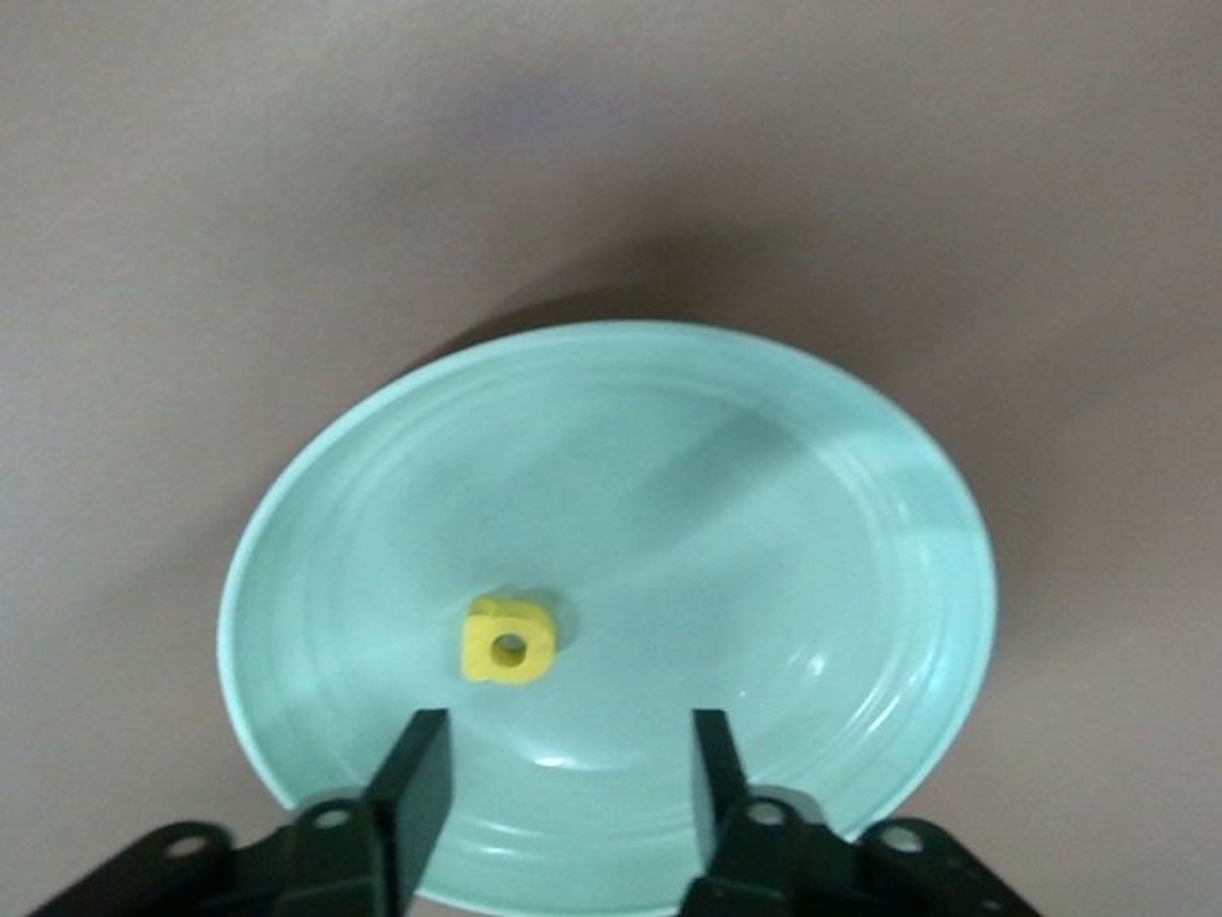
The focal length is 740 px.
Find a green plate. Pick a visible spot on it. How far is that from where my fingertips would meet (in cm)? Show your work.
Where the fingertips would meet: pixel (570, 746), depth ≈ 16.4 cm
Green plate: pixel (860, 574), depth ≈ 20.2 cm
Ahead = object depth − fingertip depth = 20.2 − 16.4 = 3.8 cm
Right of the fingertips ≈ 7.7 cm
Down from the fingertips ≈ -3.3 cm
Total distance = √(ahead² + right² + down²) = √(3.8² + 7.7² + (-3.3)²) = 9.2 cm
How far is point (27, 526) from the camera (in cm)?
18.7
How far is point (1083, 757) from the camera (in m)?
0.26
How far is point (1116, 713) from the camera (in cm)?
25.1
